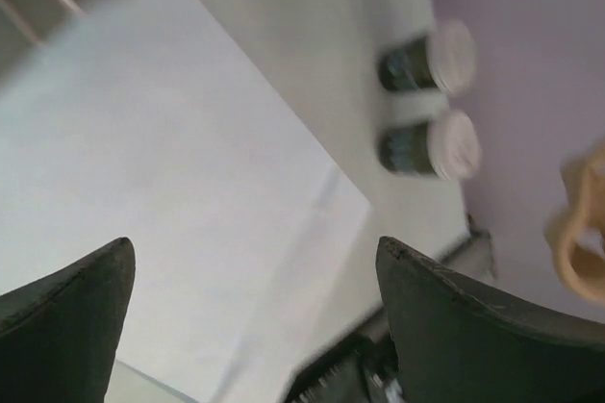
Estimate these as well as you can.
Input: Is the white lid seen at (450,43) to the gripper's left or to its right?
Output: Right
